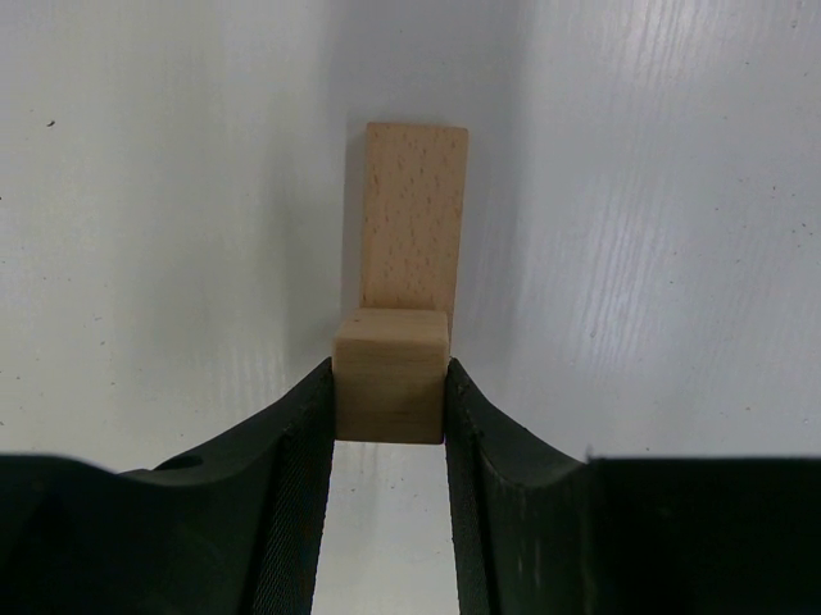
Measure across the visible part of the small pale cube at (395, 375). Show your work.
Actual size ≈ 2.9 cm
Endpoints: (333, 373), (445, 377)
Size in pixels = √((445 − 333)² + (377 − 373)²) = 112 px
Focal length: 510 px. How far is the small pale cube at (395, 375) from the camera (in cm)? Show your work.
Distance from the camera = focal length × actual size ÷ size in pixels = 510 × 2.9 ÷ 112 = 13.2 cm
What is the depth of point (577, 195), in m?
0.165
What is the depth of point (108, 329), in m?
0.172
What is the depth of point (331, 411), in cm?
13.1
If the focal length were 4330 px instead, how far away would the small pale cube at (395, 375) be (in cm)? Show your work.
Distance from the camera = focal length × actual size ÷ size in pixels = 4330 × 2.9 ÷ 112 = 112.1 cm
